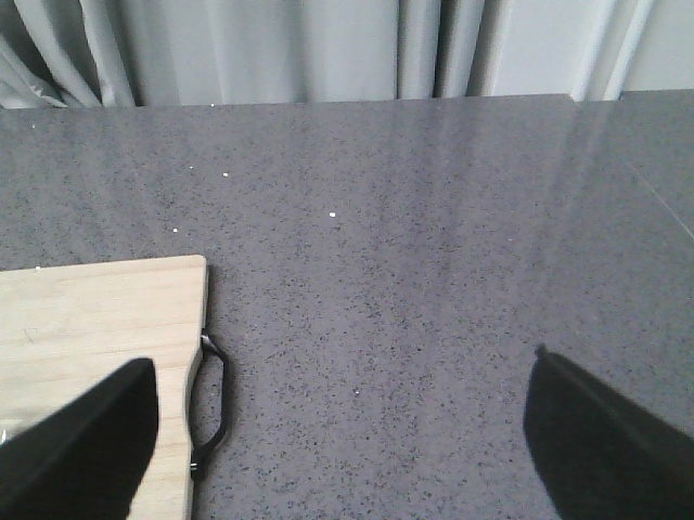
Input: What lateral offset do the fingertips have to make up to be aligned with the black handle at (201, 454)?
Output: Estimate: 9.2cm left.
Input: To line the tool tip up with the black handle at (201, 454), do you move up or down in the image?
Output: That's a move down.
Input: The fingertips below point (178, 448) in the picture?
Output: No.
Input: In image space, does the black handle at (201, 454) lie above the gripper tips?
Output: No.
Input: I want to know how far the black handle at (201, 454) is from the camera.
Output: I'd estimate 33.4cm.
